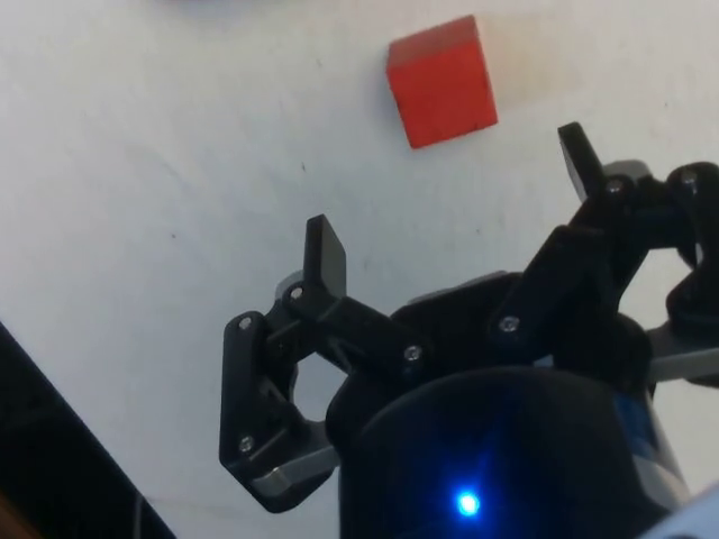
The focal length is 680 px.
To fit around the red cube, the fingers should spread 5.0 cm.
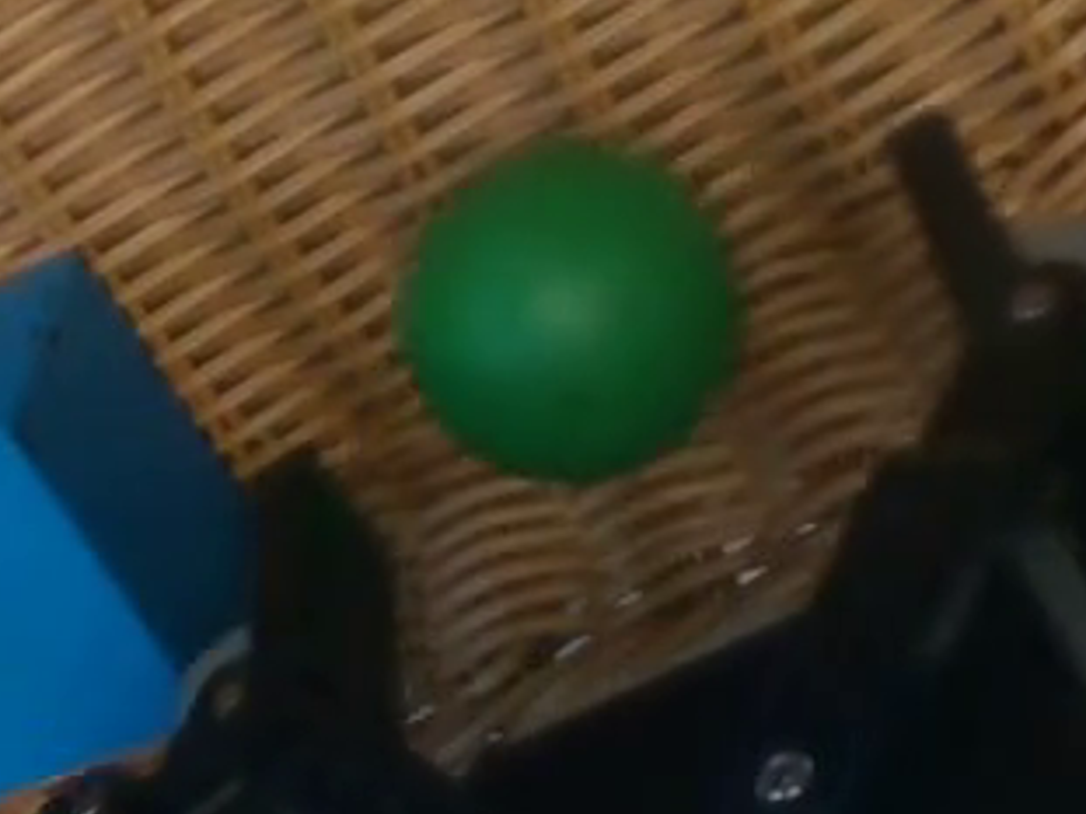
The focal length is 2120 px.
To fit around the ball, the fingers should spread 4.4 cm.
